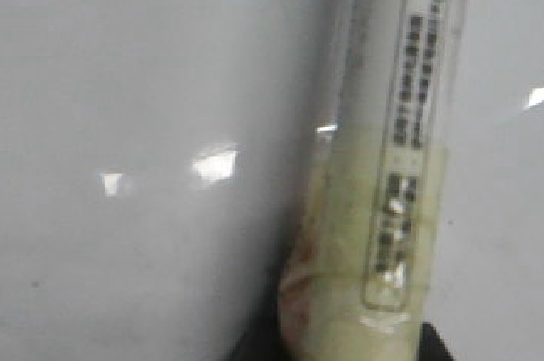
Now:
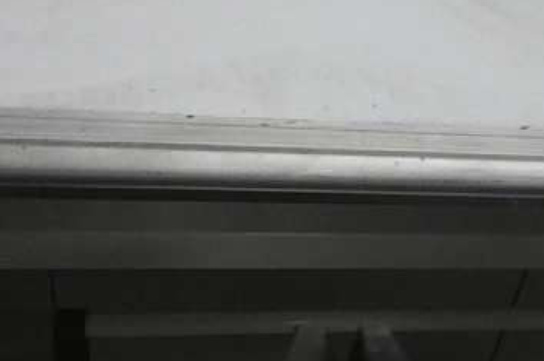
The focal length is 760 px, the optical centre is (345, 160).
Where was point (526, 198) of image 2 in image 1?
out of view
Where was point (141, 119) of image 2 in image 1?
out of view
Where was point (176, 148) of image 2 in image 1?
out of view
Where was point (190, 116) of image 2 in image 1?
out of view
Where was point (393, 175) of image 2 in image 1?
out of view
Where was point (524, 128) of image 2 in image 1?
out of view
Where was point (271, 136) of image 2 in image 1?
out of view
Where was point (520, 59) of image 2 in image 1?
out of view
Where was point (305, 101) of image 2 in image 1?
out of view
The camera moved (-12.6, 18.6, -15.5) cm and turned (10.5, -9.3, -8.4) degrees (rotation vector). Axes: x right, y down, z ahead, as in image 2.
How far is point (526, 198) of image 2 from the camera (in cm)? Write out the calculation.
Match in image 1: out of view, so can't triangulate
Depth ≈ 24.1 cm
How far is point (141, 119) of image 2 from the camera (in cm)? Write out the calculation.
Match in image 1: out of view, so can't triangulate
Depth ≈ 21.8 cm
